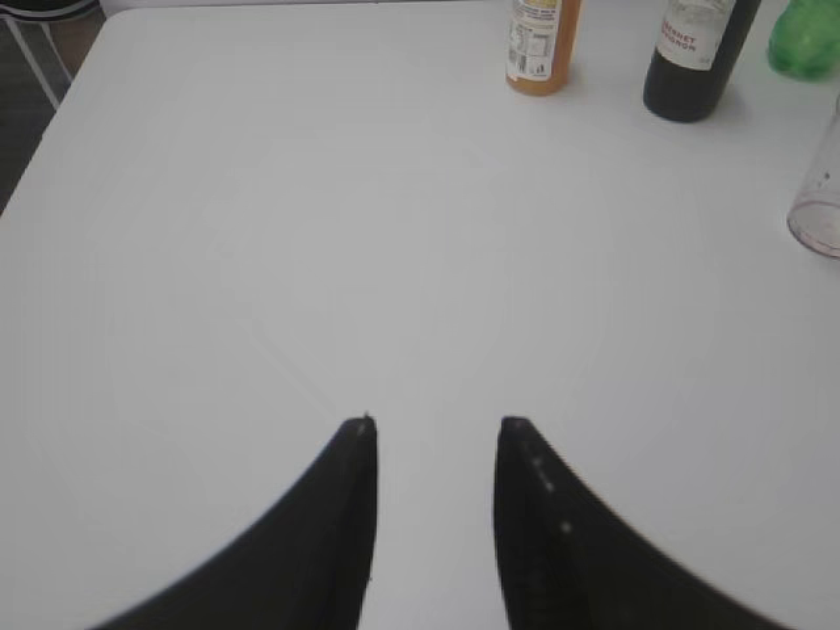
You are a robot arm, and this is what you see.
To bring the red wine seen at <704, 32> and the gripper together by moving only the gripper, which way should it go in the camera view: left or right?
Right.
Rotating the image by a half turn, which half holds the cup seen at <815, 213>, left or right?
Left.
